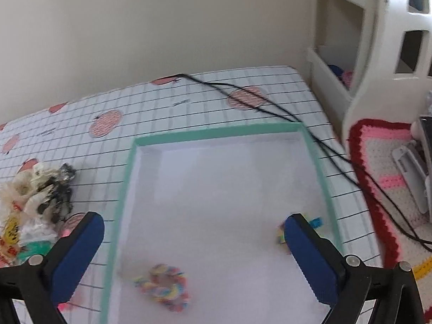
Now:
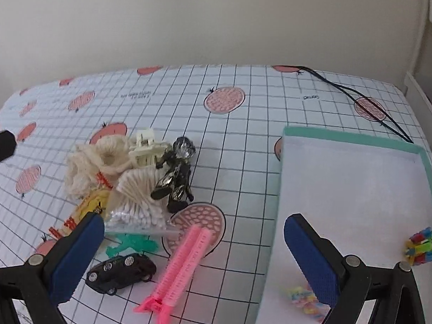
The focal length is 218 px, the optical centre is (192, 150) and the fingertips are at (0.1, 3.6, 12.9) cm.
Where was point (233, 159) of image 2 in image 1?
[104, 175]
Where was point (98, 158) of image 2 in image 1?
[13, 191]
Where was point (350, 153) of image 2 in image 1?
[207, 149]
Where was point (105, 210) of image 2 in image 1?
[19, 227]
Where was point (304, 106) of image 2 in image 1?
[171, 113]
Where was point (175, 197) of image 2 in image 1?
[54, 211]
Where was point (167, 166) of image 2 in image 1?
[50, 188]
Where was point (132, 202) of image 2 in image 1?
[30, 219]
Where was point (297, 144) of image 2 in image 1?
[150, 151]
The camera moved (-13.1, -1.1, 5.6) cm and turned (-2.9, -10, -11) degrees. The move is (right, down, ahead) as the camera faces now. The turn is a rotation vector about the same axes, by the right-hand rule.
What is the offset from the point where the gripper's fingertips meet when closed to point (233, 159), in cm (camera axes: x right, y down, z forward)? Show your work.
Match in image 1: (104, 175)
Lens distortion: too large to triangulate
Depth by eye ≈ 26.6 cm
Right of the camera = (x - centre x) × depth / focal length = (233 - 192) × 26.6 / 218 = 5.0 cm
Down from the camera = (y - centre y) × depth / focal length = (159 - 150) × 26.6 / 218 = 1.1 cm
From the fingertips = (right, down, depth) - fingertips = (5.0, 1.1, 26.6) - (0.1, 3.6, 12.9) = (4.9, -2.5, 13.7) cm
Would the fingertips close on that exact spot? no
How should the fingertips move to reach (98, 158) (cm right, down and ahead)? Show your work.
Match in image 1: (13, 191)
Lens distortion: too large to triangulate
Depth by eye ≈ 25.2 cm
Right of the camera ≈ -11.5 cm
Down from the camera ≈ 1.0 cm
From the fingertips = (right, down, depth) - fingertips = (-11.5, 1.0, 25.2) - (0.1, 3.6, 12.9) = (-11.6, -2.6, 12.3) cm
Would the fingertips close on that exact spot? no
